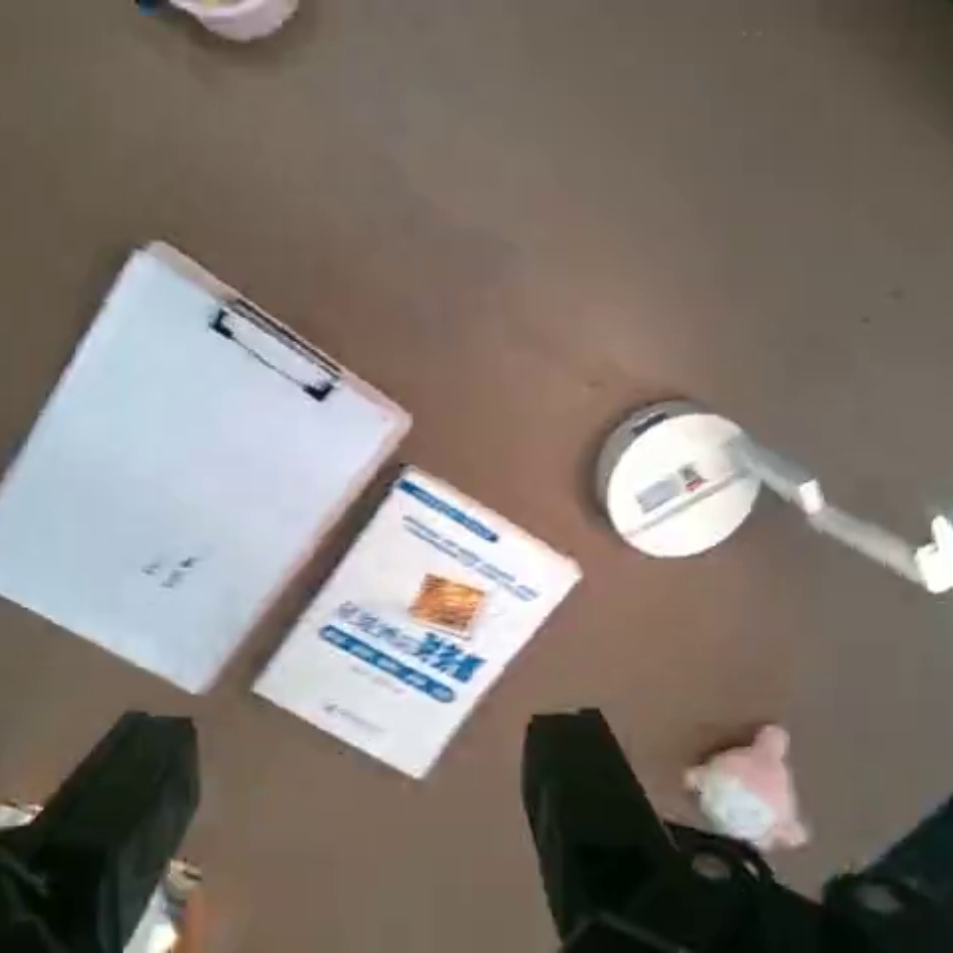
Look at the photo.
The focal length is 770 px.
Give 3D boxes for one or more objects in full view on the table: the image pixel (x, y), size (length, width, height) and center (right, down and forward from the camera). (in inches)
- white book: [439, 592]; [9.7, 6.7, 0.7]; [-2.0, 5.1, 25.1] in

